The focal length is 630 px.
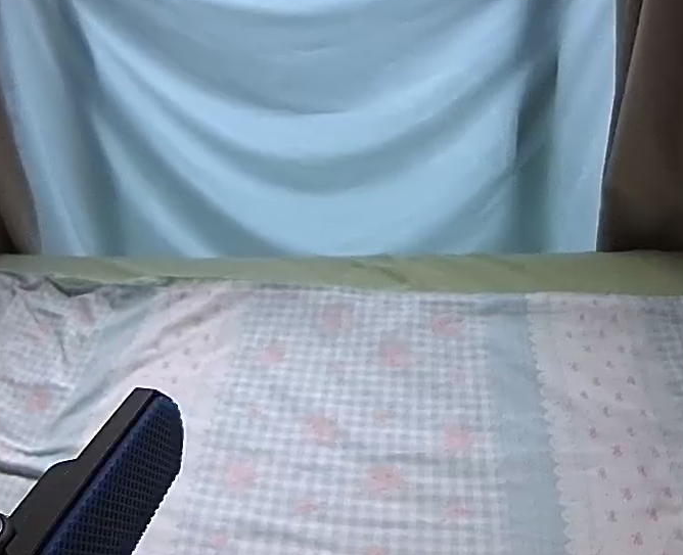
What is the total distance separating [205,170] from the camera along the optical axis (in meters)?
1.27

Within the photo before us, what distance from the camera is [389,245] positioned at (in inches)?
51.89

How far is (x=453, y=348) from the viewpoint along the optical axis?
34.23 inches

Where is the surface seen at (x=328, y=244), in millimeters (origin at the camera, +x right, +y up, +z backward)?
(-27, 69, -1333)

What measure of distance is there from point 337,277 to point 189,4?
22.77 inches

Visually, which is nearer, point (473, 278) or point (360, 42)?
point (473, 278)

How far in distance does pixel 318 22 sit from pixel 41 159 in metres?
0.72

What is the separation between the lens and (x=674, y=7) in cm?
75.9

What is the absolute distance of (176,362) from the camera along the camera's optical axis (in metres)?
0.90

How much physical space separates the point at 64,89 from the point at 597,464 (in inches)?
47.37

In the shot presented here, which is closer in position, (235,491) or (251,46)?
(235,491)

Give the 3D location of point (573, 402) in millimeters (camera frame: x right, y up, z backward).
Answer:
(291, -165, -761)

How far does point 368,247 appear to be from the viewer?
1327 millimetres

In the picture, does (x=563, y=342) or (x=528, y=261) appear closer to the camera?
(x=563, y=342)

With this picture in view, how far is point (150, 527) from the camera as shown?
2.214ft

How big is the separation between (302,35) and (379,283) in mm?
474

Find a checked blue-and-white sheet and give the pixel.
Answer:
(409, 389)

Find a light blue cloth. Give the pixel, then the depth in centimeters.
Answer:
(297,73), 112.8 centimeters

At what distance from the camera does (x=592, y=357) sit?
816mm
